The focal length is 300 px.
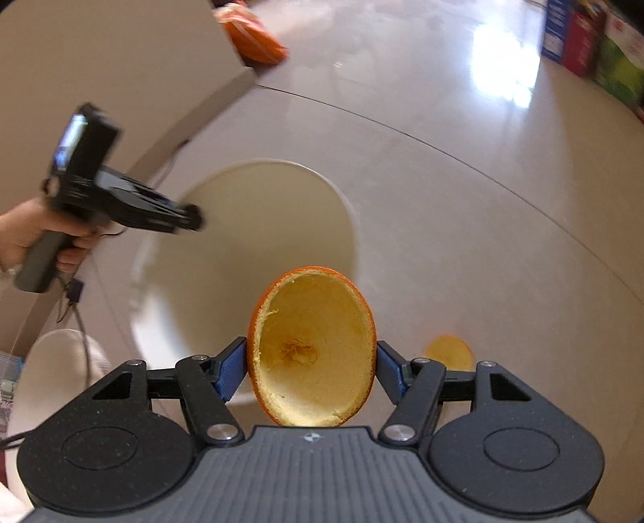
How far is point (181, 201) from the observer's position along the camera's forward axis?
1.071 ft

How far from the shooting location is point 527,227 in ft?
1.517

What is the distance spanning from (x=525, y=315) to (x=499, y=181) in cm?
28.9

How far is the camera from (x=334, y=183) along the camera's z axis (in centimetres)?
60.9

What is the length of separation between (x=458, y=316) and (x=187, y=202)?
1.421ft

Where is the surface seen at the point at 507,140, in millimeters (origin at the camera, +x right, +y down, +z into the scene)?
(477, -318, 548)

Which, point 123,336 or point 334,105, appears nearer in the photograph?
point 123,336

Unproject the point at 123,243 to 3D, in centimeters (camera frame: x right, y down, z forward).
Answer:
(-53.4, -8.2, 73.1)

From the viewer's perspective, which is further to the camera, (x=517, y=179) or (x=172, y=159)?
(x=172, y=159)

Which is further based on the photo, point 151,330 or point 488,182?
point 488,182

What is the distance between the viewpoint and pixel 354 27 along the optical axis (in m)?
0.939

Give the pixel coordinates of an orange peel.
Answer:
[312,350]

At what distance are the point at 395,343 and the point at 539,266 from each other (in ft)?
1.027

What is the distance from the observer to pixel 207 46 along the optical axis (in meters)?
0.664

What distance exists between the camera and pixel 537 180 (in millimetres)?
490

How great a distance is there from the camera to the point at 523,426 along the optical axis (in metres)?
0.048

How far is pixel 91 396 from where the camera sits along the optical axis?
0.060m

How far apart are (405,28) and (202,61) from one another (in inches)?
32.50
